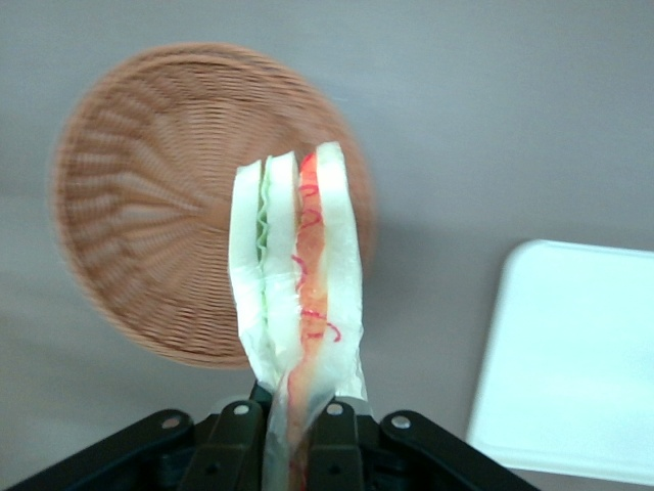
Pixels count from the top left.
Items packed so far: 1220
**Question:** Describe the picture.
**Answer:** A black gripper holds a wrapped sandwich above a grey surface, with a round woven basket and a white rectangular tray or board nearby.

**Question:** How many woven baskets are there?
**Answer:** There is one woven basket.

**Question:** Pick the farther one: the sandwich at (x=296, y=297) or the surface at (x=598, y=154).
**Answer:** the surface at (x=598, y=154)

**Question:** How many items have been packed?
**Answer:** 1220 items

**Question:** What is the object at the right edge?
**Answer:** It is a white, flat rectangular object with rounded corners, like a tray or board.

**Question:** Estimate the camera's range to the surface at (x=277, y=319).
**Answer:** 0.140m

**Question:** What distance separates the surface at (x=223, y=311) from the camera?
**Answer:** 0.422m

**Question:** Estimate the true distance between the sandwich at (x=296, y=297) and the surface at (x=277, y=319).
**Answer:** 0.010m

